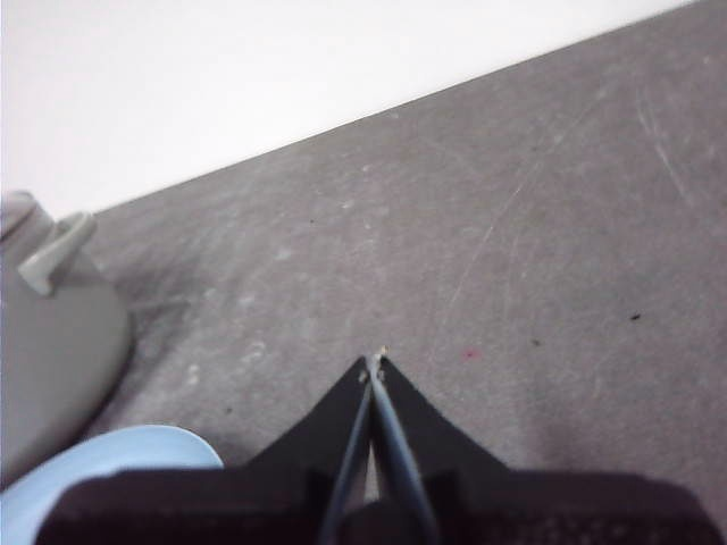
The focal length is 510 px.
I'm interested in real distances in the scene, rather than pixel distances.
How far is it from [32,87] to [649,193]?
76.7 cm

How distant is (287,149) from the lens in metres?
0.743

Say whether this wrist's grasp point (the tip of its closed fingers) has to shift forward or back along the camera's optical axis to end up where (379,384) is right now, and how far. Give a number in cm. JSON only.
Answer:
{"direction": "back", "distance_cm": 2.2}

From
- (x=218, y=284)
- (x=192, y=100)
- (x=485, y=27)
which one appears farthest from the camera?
(x=192, y=100)

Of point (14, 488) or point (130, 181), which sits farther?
point (130, 181)

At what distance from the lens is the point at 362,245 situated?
0.439m

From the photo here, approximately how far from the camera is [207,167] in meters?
0.771

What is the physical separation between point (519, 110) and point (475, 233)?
0.230m

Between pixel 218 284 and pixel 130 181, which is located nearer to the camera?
pixel 218 284

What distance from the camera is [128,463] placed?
0.306 m

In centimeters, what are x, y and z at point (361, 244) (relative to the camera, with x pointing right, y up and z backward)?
(-0.9, 2.3, -44.1)

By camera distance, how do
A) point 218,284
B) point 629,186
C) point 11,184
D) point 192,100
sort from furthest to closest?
1. point 11,184
2. point 192,100
3. point 218,284
4. point 629,186

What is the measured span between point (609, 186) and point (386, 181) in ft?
0.729

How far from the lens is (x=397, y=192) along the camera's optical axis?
0.501m

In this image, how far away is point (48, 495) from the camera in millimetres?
305

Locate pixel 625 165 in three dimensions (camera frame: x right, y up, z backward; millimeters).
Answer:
(193, 81, -394)

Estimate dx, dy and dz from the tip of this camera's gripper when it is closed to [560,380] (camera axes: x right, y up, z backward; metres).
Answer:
(0.094, -0.029, -0.124)

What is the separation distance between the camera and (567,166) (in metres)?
0.423

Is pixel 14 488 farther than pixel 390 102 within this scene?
No

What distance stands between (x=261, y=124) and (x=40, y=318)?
0.474m

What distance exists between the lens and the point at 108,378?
36.8 centimetres

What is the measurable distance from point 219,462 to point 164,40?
59.9 centimetres

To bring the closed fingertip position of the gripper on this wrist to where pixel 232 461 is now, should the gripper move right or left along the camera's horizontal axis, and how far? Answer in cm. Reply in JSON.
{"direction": "left", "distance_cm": 8.0}

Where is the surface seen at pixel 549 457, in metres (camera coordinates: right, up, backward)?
(0.078, -0.082, -0.227)

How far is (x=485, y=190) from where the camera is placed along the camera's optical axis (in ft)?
1.442

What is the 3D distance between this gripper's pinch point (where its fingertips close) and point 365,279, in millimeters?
262

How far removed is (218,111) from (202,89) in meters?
0.035
